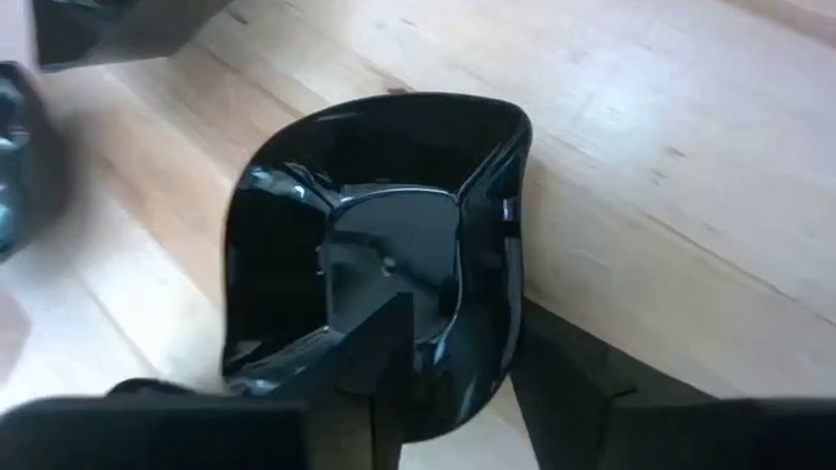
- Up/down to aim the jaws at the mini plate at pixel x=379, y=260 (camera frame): up
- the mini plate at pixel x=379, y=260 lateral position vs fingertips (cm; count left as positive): 1.9
